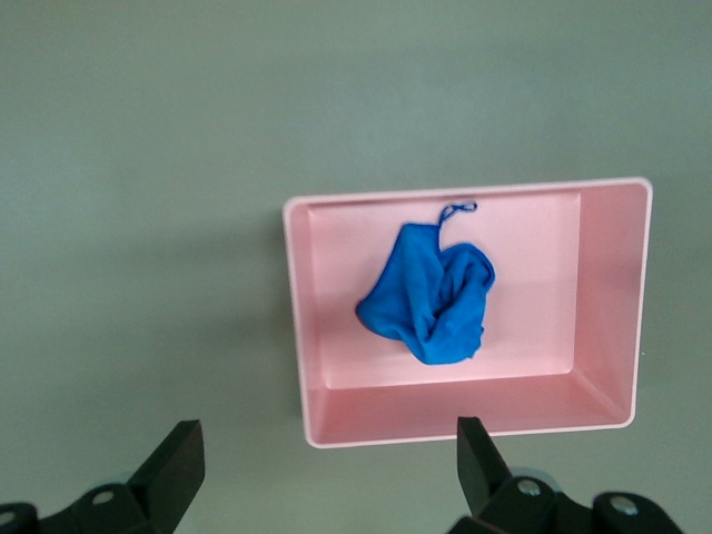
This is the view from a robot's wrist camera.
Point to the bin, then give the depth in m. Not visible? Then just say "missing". [334, 323], 0.50 m
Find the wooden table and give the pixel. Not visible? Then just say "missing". missing
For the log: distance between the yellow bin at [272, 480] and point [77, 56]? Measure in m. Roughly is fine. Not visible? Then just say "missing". missing
